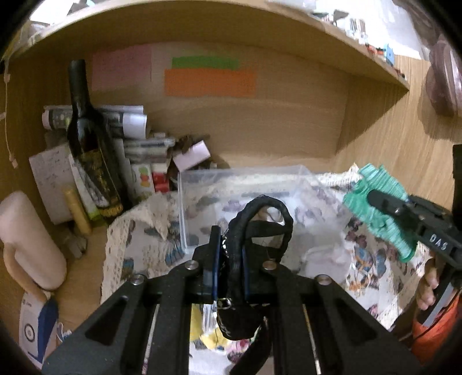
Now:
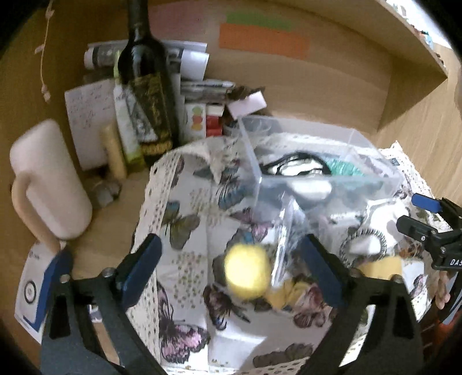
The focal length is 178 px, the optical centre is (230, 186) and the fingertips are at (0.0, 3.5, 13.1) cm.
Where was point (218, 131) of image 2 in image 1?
[165, 186]
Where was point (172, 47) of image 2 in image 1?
[113, 112]
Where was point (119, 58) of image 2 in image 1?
[67, 131]
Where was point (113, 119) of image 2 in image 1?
[72, 181]
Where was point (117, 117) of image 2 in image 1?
[75, 181]
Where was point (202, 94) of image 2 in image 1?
[144, 156]
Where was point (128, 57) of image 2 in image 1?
[74, 130]
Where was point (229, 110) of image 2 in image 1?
[175, 163]
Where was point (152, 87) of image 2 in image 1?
[96, 161]
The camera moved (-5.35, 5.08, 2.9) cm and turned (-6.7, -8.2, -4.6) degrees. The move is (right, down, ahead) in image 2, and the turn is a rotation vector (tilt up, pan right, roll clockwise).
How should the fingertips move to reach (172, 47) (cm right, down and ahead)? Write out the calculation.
In image 1: (113, 112)
Lens distortion: too large to triangulate
Estimated depth ≈ 19.1 cm
Right of the camera ≈ -8.6 cm
Down from the camera ≈ -20.5 cm
Offset = (right, down, depth) - fingertips = (-8.6, -20.5, 19.1) - (0.0, 3.5, 13.1) = (-8.6, -24.0, 6.0) cm
If I closed now, would that point be between the fingertips? no
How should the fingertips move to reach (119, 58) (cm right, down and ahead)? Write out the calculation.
In image 1: (67, 131)
Lens distortion: too large to triangulate
Estimated depth ≈ 15.0 cm
Right of the camera ≈ -14.5 cm
Down from the camera ≈ -16.6 cm
Offset = (right, down, depth) - fingertips = (-14.5, -16.6, 15.0) - (0.0, 3.5, 13.1) = (-14.5, -20.1, 1.9) cm
If I closed now, would that point be between the fingertips? no
